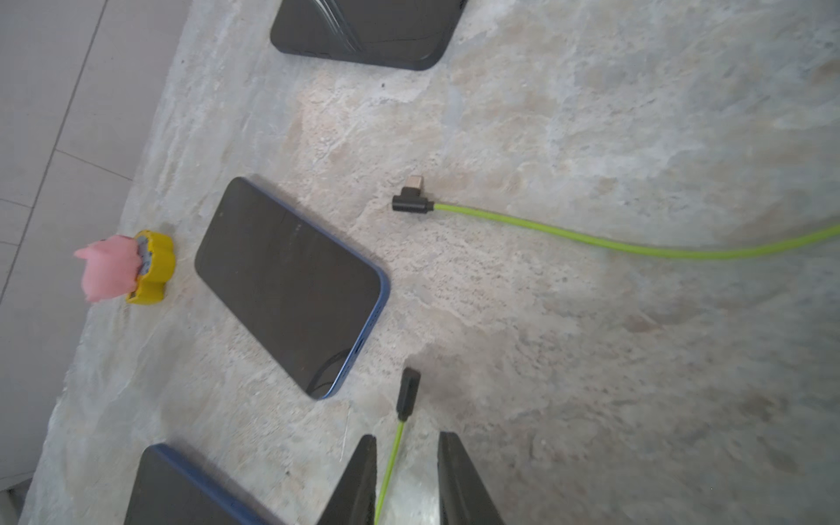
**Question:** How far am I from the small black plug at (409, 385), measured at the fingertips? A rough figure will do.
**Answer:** 3 cm.

